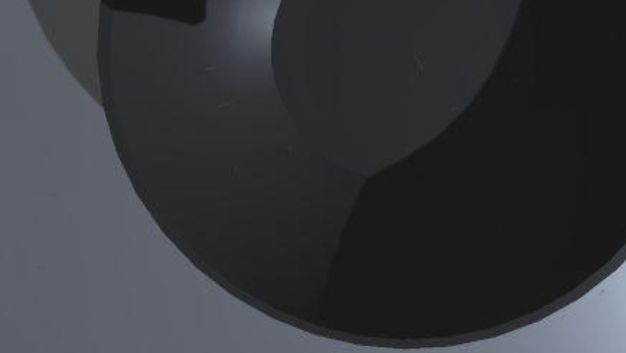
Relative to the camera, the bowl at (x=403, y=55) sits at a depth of 0.178 m.
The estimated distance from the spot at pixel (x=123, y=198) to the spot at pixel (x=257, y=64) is 0.068 m.
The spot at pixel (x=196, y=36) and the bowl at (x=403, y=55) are 0.055 m apart.
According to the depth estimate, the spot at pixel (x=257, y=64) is 0.184 m from the camera.
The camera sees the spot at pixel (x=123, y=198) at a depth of 0.219 m.
